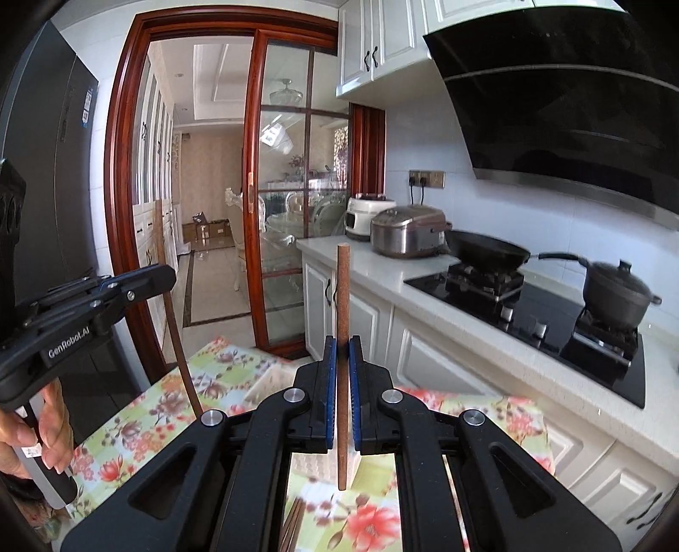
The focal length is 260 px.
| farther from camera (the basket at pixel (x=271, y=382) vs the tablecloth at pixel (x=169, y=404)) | The tablecloth |
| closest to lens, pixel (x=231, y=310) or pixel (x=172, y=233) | Pixel (x=231, y=310) |
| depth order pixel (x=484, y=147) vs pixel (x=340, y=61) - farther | Pixel (x=340, y=61) |
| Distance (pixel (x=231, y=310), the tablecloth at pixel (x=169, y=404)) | 205.4 cm |
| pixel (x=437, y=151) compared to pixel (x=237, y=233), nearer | Pixel (x=437, y=151) |
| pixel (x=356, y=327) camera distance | 103.8 cm |
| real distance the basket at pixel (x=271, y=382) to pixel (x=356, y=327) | 71.9 cm |
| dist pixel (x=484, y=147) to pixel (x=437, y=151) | 42.1 cm |
